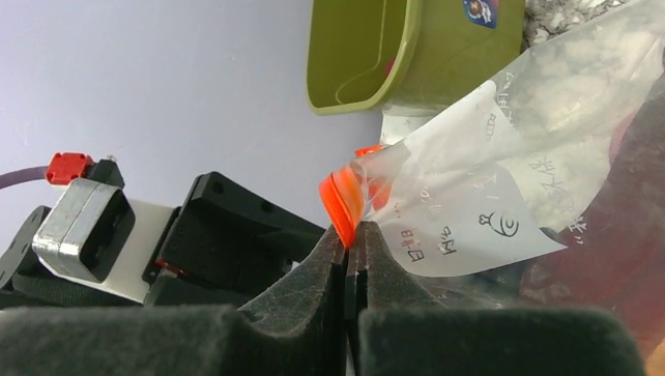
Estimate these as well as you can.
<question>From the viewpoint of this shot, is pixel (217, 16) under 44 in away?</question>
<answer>Yes.</answer>
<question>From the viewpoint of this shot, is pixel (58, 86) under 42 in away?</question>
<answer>Yes.</answer>
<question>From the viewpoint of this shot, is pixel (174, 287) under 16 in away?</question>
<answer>Yes.</answer>
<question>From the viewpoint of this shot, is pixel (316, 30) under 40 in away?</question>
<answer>Yes.</answer>
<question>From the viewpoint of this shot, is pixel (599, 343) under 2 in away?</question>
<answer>Yes.</answer>
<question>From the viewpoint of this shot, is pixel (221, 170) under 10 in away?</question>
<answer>No.</answer>
